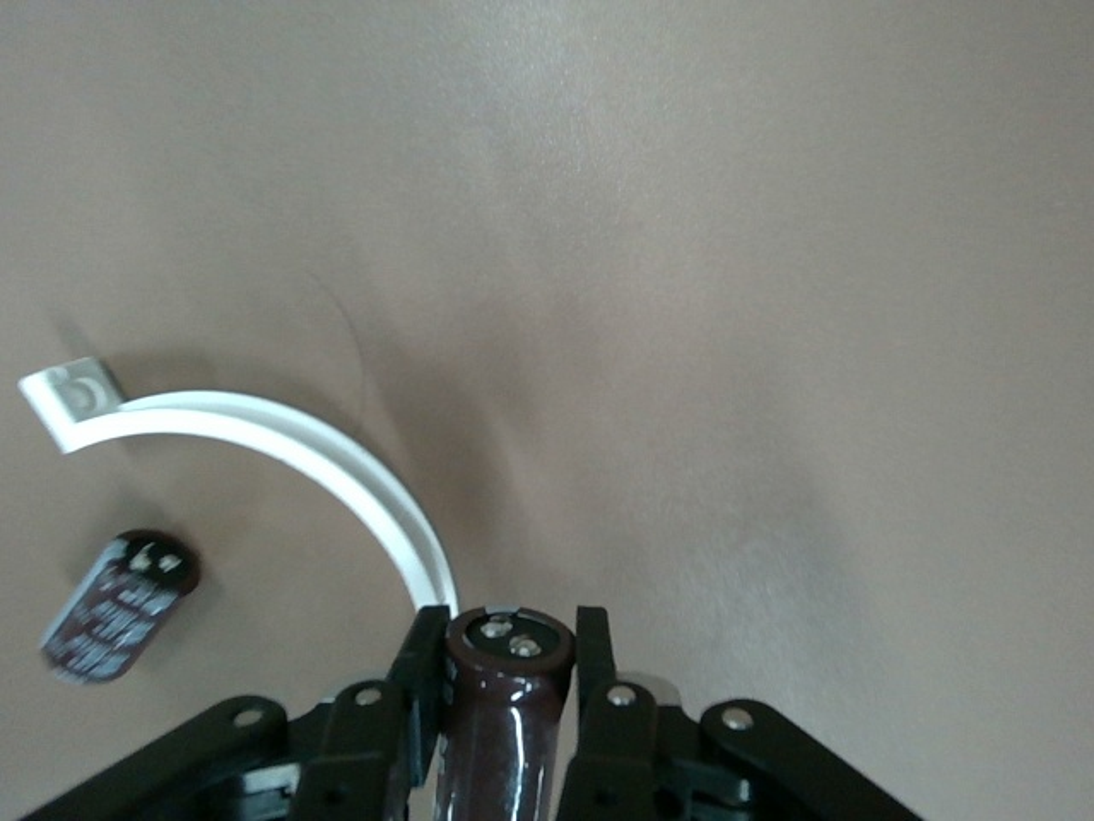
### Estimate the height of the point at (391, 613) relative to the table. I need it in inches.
Its height is 0.0 inches.

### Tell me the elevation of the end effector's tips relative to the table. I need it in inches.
I'd estimate 2.6 inches.

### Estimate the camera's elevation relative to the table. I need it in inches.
The camera is at 8.2 inches.

